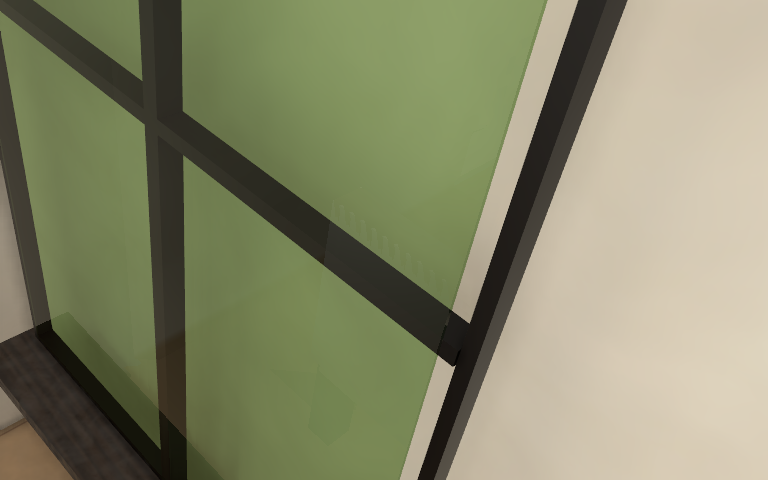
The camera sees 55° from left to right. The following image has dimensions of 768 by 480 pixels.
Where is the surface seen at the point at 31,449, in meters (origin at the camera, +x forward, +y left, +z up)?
(2.299, 1.101, -0.654)

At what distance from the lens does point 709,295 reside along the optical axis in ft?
2.167

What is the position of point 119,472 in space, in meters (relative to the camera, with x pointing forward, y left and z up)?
(1.550, 0.557, -0.490)

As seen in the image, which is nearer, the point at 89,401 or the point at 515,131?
the point at 515,131

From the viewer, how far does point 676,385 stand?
28.40 inches

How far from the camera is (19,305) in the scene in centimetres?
211.8

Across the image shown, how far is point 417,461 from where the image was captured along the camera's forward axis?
1082mm

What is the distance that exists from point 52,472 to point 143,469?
0.880 meters

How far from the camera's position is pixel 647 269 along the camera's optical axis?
0.694 metres

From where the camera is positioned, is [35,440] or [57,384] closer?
[57,384]

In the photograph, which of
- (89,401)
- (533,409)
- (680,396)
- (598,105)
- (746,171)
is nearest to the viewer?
(746,171)

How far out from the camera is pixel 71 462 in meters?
1.550

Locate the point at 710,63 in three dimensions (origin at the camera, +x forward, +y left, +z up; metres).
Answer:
(0.583, -0.259, 0.140)

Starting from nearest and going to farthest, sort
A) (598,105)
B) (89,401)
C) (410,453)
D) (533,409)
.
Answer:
(598,105)
(533,409)
(410,453)
(89,401)

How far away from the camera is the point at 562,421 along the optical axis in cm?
84.7

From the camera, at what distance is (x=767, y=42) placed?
1.803ft

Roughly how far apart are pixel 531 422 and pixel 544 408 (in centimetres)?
3.5

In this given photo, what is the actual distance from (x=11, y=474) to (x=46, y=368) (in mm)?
730

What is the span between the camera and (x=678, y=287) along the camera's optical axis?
2.227 ft

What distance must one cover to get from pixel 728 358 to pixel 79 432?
139.0cm

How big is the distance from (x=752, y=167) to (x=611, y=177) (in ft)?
0.409

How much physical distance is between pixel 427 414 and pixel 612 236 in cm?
42.9

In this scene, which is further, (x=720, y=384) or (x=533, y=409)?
(x=533, y=409)
